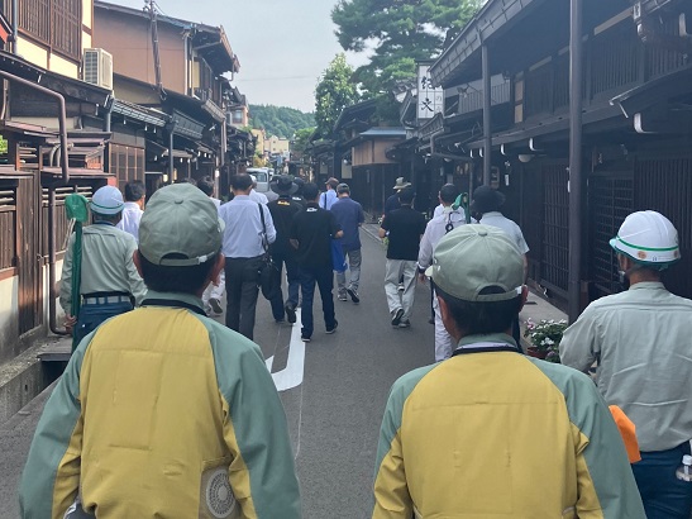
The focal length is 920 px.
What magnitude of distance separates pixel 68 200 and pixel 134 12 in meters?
22.4

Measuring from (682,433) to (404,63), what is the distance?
35.0 m

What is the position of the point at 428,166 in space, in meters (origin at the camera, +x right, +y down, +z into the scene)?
(2.78, -3.14, 30.97)

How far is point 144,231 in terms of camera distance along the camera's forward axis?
2838 millimetres

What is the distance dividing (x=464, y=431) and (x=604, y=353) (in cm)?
175

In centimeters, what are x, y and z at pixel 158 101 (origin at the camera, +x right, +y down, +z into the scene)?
(-508, -427, 2482)

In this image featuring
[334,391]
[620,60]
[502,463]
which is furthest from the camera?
[620,60]

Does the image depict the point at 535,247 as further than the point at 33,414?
Yes

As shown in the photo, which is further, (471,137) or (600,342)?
(471,137)

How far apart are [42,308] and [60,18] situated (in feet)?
22.8

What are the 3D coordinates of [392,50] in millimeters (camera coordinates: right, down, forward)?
(1979, -8857, 38762)

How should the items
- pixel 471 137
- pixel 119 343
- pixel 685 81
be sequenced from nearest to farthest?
pixel 119 343 < pixel 685 81 < pixel 471 137

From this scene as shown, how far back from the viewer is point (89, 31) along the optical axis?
1842cm

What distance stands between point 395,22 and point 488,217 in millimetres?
30532

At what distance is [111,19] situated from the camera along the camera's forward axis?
28.6m

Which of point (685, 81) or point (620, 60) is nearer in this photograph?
point (685, 81)

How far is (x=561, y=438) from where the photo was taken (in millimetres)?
2255

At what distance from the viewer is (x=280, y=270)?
1196 centimetres

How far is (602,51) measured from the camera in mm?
11839

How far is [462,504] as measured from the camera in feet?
7.44

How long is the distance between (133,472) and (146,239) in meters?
0.70

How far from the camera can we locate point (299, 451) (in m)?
7.10

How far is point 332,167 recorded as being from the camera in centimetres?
5865
